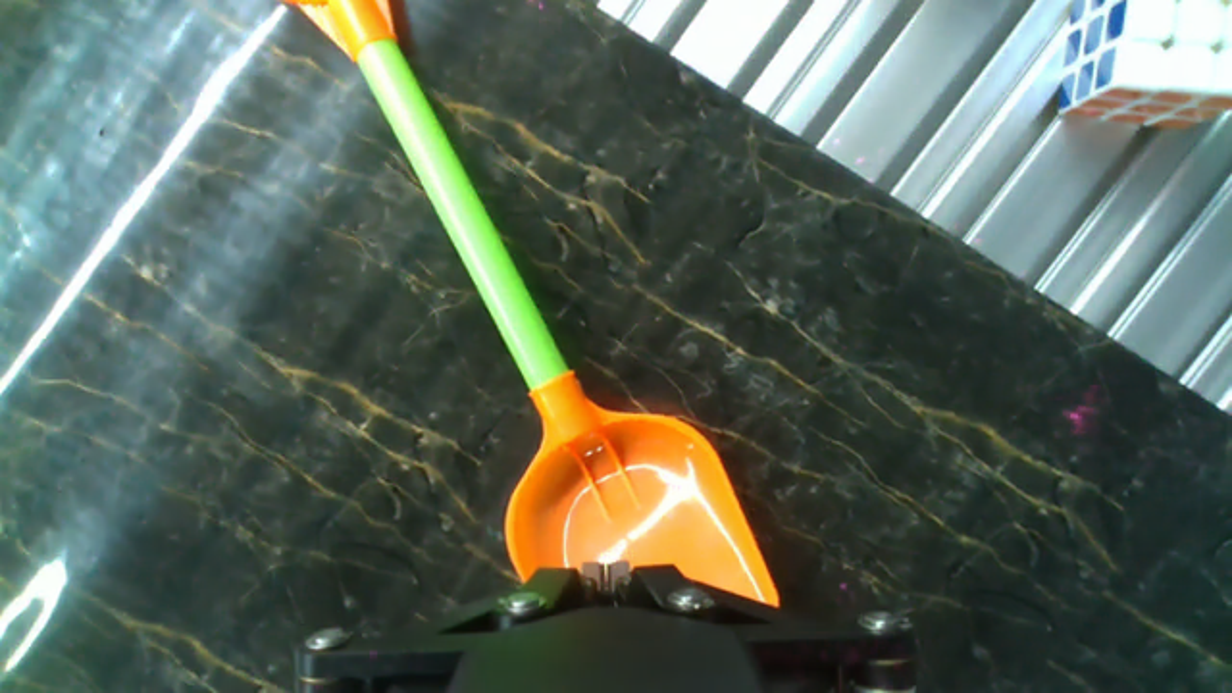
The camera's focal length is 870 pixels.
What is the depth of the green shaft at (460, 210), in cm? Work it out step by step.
True size ≈ 16.9 cm
Edges: (372, 43), (550, 380)
Apparent size = √((550 − 372)² + (380 − 43)²) = 381 px
Distance = focal length × true size / apparent size = 870 × 16.9 / 381 = 38.6 cm
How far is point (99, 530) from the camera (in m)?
0.43
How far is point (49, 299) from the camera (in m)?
0.42
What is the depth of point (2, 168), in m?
0.42
